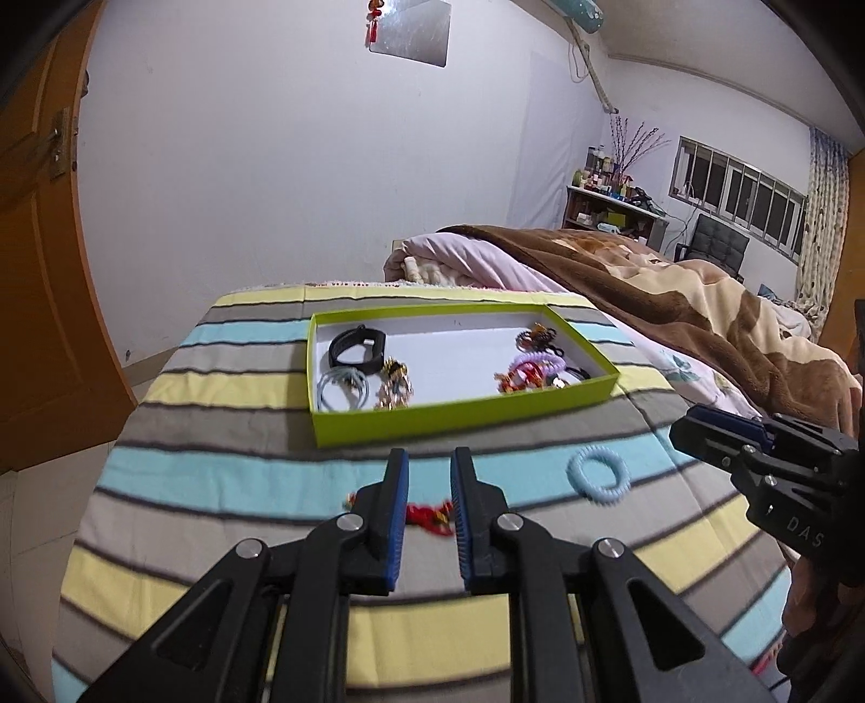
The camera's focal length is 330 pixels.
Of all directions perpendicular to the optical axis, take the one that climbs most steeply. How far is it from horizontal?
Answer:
57 degrees.
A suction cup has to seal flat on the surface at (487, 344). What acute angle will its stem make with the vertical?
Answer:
2 degrees.
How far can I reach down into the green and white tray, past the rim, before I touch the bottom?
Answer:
30 mm.
